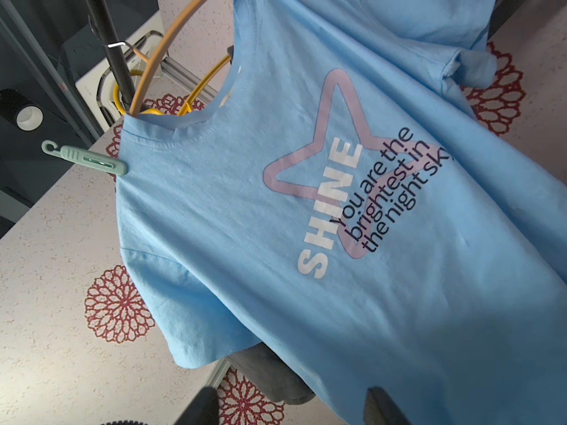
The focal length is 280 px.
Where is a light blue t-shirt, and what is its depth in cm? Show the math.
Pixel: (335, 224)
Edges: (196, 366), (528, 159)
Apparent size = √((528 − 196)² + (366 − 159)²) = 391 px
True size ≈ 38.8 cm
Distance = focal length × true size ÷ apparent size = 280 × 38.8 ÷ 391 = 27.8 cm
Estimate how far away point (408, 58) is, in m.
0.269
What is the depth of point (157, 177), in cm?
29.4
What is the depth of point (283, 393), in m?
0.351
